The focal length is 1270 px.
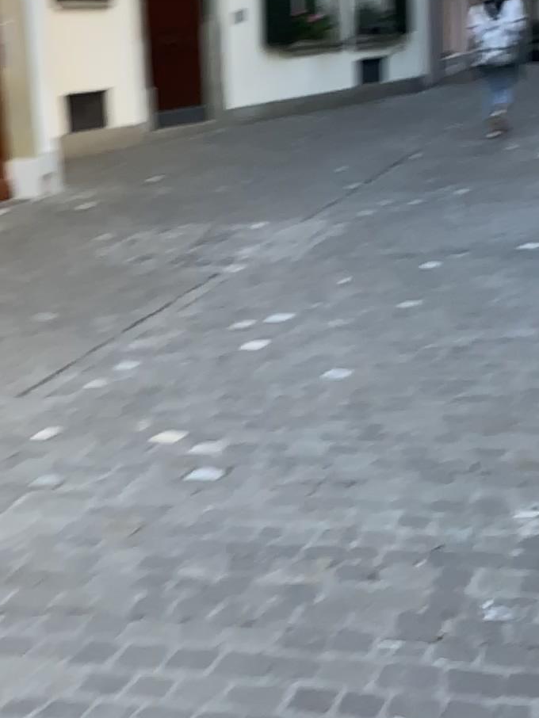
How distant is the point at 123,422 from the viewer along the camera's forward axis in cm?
425

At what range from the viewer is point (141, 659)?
104 inches

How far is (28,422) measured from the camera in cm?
432

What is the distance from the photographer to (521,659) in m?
2.52

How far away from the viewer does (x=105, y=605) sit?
2.91m

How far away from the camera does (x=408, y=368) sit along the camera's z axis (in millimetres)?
4558

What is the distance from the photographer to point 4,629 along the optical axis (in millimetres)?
2831

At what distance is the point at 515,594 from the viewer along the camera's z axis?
2788 mm

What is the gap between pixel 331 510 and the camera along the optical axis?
3.35 m
